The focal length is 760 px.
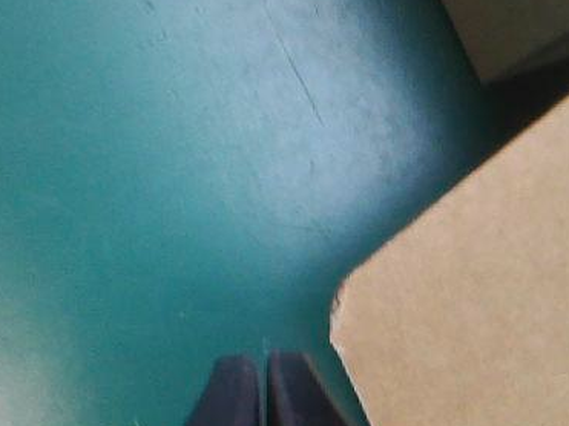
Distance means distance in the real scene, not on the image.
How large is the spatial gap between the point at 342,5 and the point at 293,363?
0.681 ft

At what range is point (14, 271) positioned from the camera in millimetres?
283

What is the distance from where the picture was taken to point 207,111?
0.29 meters

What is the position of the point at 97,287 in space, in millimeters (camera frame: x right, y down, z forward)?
(-70, 28, 282)

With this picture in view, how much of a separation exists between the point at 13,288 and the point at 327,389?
124 millimetres

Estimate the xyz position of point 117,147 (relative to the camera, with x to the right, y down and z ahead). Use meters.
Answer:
(-0.064, -0.025, 0.287)

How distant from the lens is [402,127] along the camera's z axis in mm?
288

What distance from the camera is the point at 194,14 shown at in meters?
0.29

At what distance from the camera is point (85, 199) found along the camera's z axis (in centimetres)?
28.5

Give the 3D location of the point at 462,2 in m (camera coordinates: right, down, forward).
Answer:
(0.063, -0.076, 0.275)

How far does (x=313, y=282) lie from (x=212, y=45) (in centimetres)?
9.9

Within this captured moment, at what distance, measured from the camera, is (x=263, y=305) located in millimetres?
283

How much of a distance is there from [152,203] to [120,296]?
0.04m

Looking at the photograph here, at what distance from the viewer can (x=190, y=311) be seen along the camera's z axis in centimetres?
28.2

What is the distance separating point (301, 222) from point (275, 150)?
0.03 m

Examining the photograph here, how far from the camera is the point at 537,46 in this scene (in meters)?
0.24

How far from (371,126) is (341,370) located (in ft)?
0.30

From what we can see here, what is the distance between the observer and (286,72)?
0.29 meters
